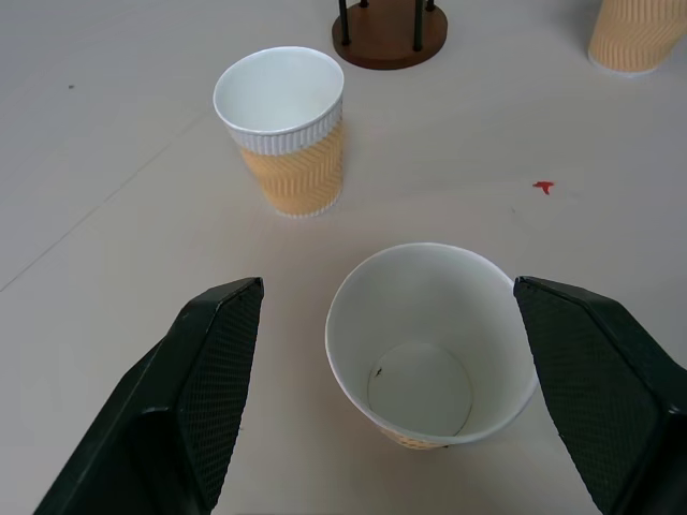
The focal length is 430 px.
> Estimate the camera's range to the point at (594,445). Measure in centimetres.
7.1 centimetres
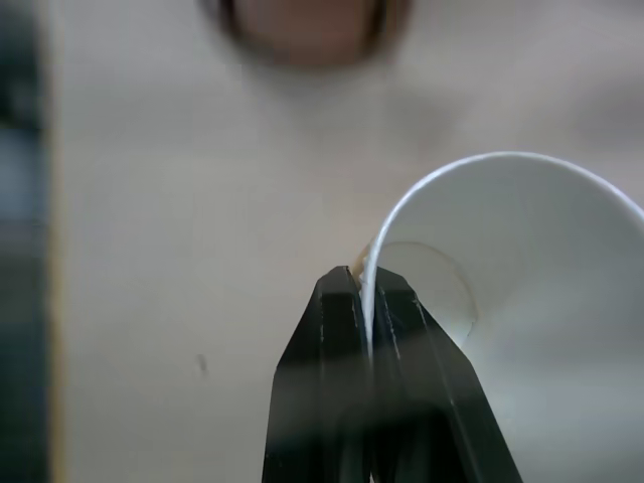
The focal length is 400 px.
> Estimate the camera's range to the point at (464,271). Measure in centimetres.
14.2 centimetres
